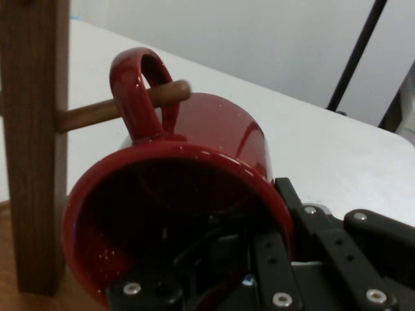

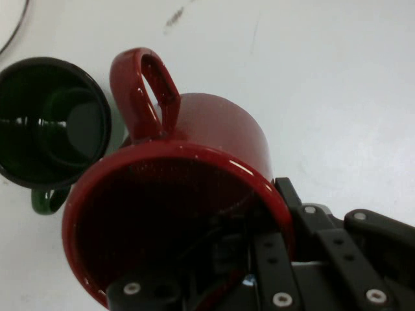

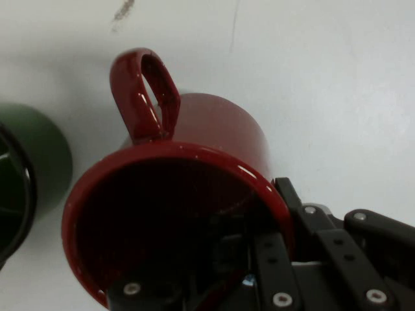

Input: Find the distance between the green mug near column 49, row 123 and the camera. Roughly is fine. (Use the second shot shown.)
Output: About 13 in.
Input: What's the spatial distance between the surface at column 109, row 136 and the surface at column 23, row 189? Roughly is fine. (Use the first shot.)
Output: Best guess: 9 in.
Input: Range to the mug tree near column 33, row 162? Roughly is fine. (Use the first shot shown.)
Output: The mug tree near column 33, row 162 sits about 7 in away.
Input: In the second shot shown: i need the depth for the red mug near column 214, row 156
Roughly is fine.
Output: Maybe 5 in.
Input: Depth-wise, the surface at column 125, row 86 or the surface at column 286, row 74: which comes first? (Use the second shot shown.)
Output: The surface at column 125, row 86 is nearer the lens.
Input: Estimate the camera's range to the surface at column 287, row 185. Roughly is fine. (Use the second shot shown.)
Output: Depth: 7 in.
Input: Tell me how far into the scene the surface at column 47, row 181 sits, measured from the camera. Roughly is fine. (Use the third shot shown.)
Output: Estimated at 8 in.
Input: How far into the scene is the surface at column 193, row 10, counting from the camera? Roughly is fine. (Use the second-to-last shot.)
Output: Estimated at 13 in.
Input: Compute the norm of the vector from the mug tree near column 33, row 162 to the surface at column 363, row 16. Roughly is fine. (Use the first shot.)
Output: Best guess: 35 in.
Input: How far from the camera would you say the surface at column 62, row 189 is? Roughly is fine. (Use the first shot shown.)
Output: Its depth is about 8 in.
